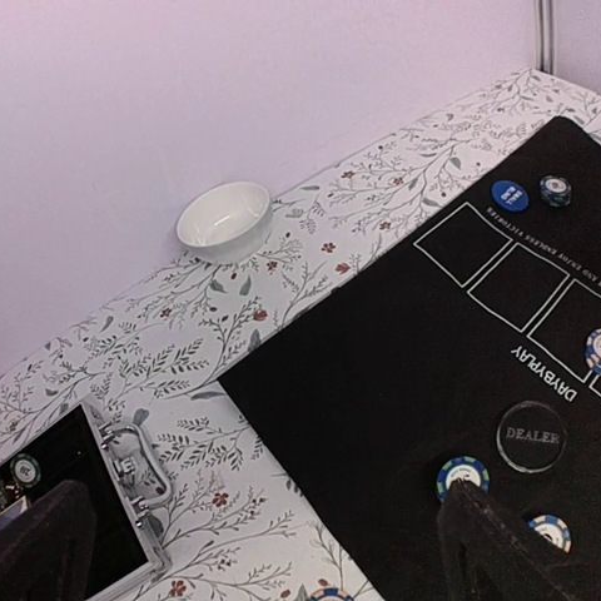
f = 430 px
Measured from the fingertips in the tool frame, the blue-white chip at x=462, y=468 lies 15 centimetres to the right, 15 centimetres down and 13 centimetres forward.
